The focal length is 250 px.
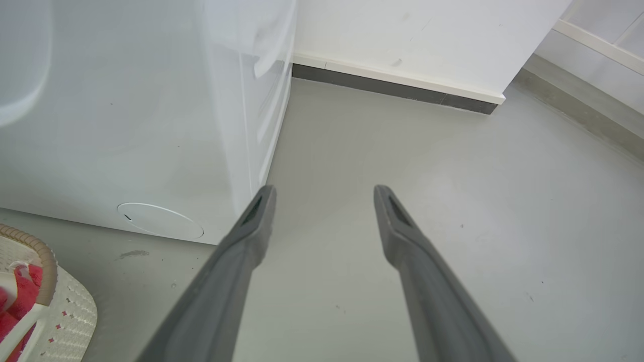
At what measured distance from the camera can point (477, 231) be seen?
0.53 meters

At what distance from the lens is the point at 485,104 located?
0.81 metres

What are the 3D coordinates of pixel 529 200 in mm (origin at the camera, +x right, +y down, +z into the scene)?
(525, 55, 610)

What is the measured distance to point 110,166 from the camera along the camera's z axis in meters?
0.25

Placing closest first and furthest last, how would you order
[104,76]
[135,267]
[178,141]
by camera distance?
[104,76], [178,141], [135,267]

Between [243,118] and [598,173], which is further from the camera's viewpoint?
[598,173]

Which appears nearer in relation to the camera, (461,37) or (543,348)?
(543,348)

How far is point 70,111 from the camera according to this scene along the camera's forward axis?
19.4 centimetres

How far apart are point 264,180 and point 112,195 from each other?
22.7 cm

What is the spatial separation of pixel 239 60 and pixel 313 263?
344 millimetres

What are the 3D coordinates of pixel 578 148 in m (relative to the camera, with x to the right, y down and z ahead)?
(0.874, -0.105, 0.800)

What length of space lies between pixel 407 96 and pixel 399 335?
0.69 meters

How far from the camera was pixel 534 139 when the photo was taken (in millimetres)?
791

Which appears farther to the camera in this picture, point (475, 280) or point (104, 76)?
point (475, 280)

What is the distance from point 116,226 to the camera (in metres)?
0.38

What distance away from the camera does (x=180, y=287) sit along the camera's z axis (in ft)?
1.22

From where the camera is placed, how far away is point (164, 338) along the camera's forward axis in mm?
54

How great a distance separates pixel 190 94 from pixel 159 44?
0.04 m

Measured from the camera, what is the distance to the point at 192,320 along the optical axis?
5.8 cm

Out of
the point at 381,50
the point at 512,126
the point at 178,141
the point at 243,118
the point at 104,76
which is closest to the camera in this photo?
the point at 104,76

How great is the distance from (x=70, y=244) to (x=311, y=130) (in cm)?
52.5

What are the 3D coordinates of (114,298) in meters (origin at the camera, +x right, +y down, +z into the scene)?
(-0.301, 0.176, 0.352)

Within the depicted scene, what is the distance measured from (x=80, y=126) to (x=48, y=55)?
0.07 meters
